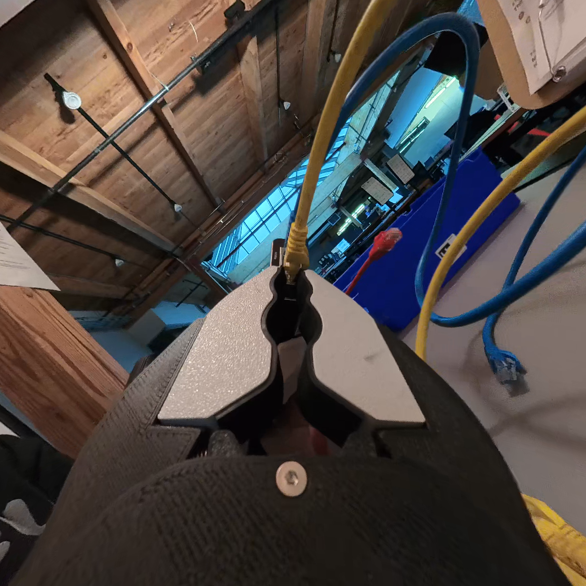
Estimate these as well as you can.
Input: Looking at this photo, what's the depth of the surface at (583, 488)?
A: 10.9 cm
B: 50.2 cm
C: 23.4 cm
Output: A: 10.9 cm
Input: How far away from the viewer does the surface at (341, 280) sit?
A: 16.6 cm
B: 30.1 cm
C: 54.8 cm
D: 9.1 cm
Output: C: 54.8 cm
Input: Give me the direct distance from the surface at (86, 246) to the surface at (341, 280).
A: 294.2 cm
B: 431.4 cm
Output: B: 431.4 cm
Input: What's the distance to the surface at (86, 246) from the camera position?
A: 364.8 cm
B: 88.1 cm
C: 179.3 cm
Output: A: 364.8 cm
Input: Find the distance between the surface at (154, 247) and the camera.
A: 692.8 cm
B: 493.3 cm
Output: B: 493.3 cm
